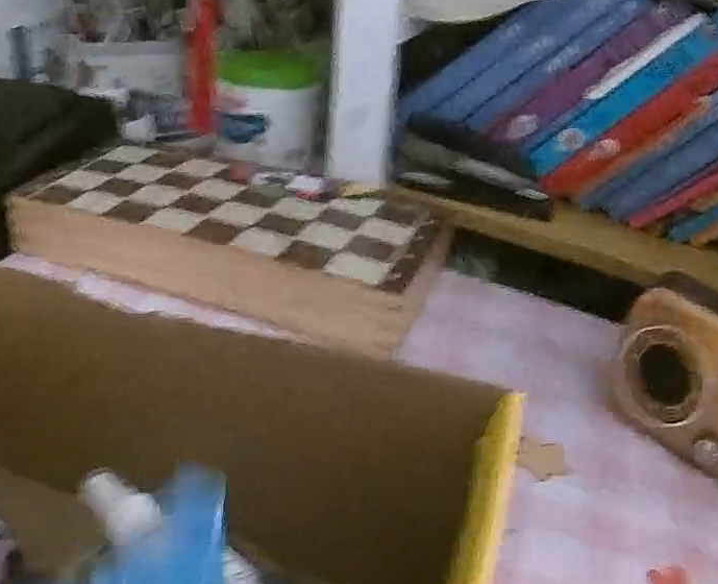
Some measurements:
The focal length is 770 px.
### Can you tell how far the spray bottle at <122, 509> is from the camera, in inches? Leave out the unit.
9.8

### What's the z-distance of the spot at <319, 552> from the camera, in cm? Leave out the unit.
30.0

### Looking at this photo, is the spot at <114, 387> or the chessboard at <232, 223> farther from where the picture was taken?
chessboard at <232, 223>

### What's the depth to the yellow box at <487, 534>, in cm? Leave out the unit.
19.7

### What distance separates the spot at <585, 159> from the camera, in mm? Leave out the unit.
603

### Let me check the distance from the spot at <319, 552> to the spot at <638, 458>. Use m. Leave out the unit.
0.217

